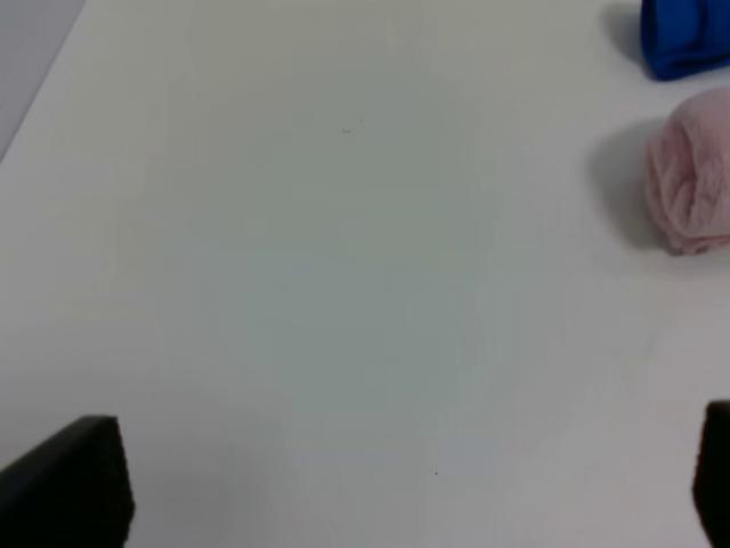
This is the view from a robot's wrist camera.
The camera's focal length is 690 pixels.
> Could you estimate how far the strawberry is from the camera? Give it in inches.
no strawberry in view
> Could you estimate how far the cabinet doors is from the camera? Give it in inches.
not in frame
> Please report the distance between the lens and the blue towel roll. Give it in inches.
19.5
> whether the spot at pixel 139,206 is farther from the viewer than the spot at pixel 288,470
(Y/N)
Y
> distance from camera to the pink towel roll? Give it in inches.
15.7
